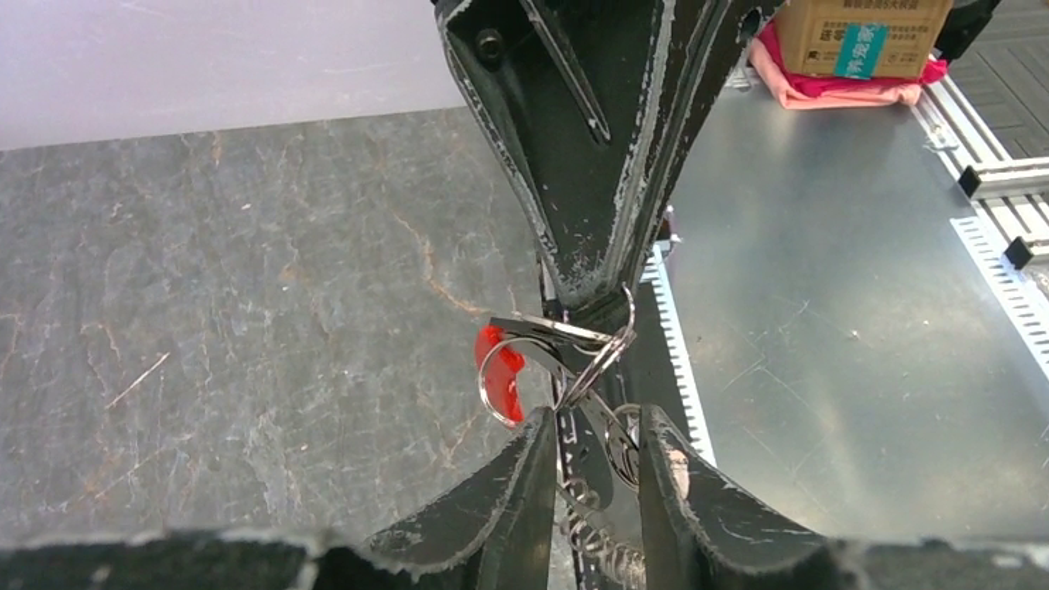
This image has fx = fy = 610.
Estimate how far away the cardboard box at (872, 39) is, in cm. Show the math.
Real size ≈ 18.1 cm
Edge pixels: (779, 39), (935, 39)
Size in pixels = 935 - 779 = 156 px
Depth = focal length × real size / size in pixels = 610 × 18.1 / 156 = 70.8 cm
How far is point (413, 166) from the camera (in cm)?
73.7
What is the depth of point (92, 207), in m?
0.695
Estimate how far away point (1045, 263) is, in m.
0.646
